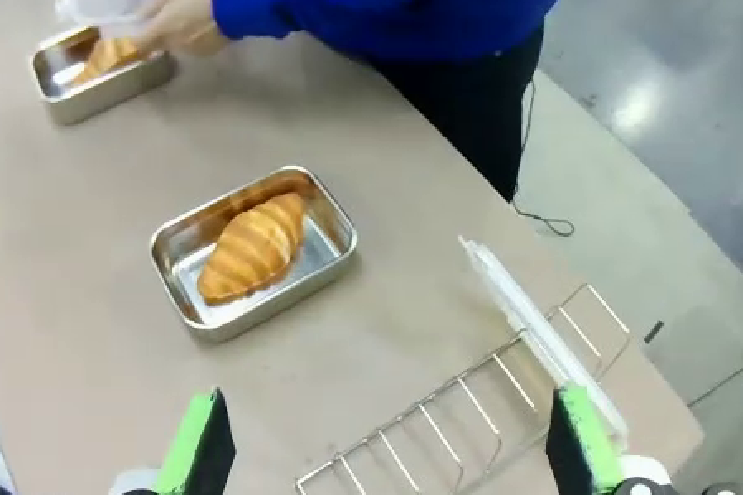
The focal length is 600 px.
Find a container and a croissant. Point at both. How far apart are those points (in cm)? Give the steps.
Container: pixel (181, 245), depth ≈ 59.9 cm
Croissant: pixel (258, 244), depth ≈ 58.0 cm
Difference in the image plane ≈ 8.4 cm
Depth difference = 59.9 - 58.0 = 1.9 cm
Distance = √(difference in the image plane² + depth difference²) = √(8.4² + 1.9²) = 8.6 cm
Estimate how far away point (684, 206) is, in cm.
176.4
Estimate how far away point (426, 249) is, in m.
0.628
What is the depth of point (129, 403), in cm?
52.9
